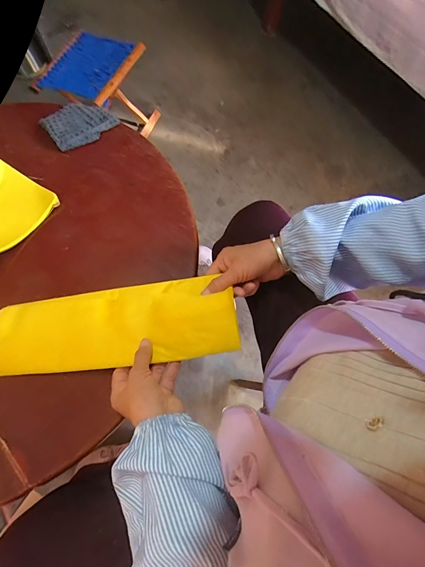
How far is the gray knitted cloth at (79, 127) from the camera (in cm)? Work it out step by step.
Edge pixels: (57, 148), (115, 115)
Actual size ≈ 13.4 cm
Apparent size = √((115 − 57)² + (148 − 115)²) = 67 px
Focal length ≈ 300 px
Distance = focal length × actual size ÷ apparent size = 300 × 13.4 ÷ 67 = 60.0 cm
